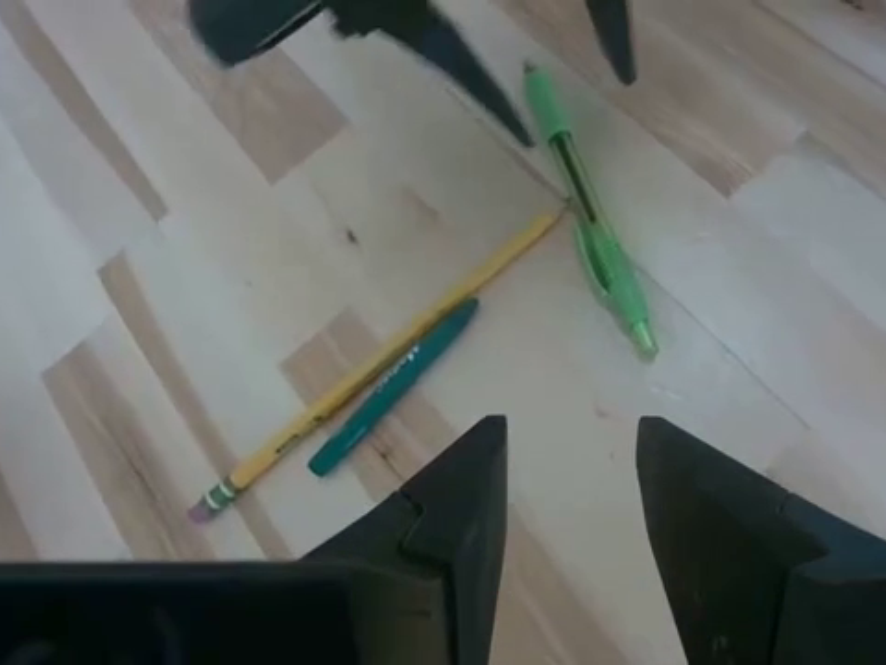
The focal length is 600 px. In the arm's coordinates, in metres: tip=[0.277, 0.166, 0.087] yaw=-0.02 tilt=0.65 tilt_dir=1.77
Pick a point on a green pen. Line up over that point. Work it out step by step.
Green pen: at (608, 265)
Going straight down, the gripper lands at: (597, 473)
Offset right in the image ≈ 0.006 m
Offset up in the image ≈ 0.079 m
Image right, in the arm's axes = (cos(yaw), sin(yaw)) = (cos(-0.02), sin(-0.02)) = (1.000, -0.020)
Image up, in the arm's axes = (-sin(yaw), cos(yaw)) = (0.020, 1.000)
Move = offset right * image right + offset up * image up = 0.006 * (1.000, -0.020) + 0.079 * (0.020, 1.000) = (0.008, 0.079) m
Goal = tip + move = (0.277, 0.166) + (0.008, 0.079) = (0.285, 0.245) m
Length of the move = sqrt(0.008^2 + 0.079^2) = 0.079 m
Already lined up (within 0.02 m)? 0.079 >= 0.02, so no
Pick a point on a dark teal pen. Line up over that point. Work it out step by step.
Dark teal pen: at (397, 381)
Going straight down, the gripper lands at: (597, 473)
Offset right in the image ≈ -0.075 m
Offset up in the image ≈ 0.035 m
Image right, in the arm's axes = (cos(yaw), sin(yaw)) = (cos(-0.02), sin(-0.02)) = (1.000, -0.020)
Image up, in the arm's axes = (-sin(yaw), cos(yaw)) = (0.020, 1.000)
Move = offset right * image right + offset up * image up = -0.075 * (1.000, -0.020) + 0.035 * (0.020, 1.000) = (-0.074, 0.037) m
Goal = tip + move = (0.277, 0.166) + (-0.074, 0.037) = (0.203, 0.203) m
Length of the move = sqrt((-0.074)^2 + 0.037^2) = 0.083 m
Already lined up (within 0.02 m)? 0.083 >= 0.02, so no
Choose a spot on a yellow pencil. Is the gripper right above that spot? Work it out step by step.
Yellow pencil: at (222, 495)
Going straight down, the gripper lands at: (597, 473)
Offset right in the image ≈ -0.145 m
Offset up in the image ≈ -0.009 m
Image right, in the arm's axes = (cos(yaw), sin(yaw)) = (cos(-0.02), sin(-0.02)) = (1.000, -0.020)
Image up, in the arm's axes = (-sin(yaw), cos(yaw)) = (0.020, 1.000)
Move = offset right * image right + offset up * image up = -0.145 * (1.000, -0.020) + (-0.009) * (0.020, 1.000) = (-0.145, -0.006) m
Goal = tip + move = (0.277, 0.166) + (-0.145, -0.006) = (0.132, 0.160) m
Length of the move = sqrt((-0.145)^2 + (-0.006)^2) = 0.145 m
Lined up (within 0.02 m)? 0.145 >= 0.02, so no
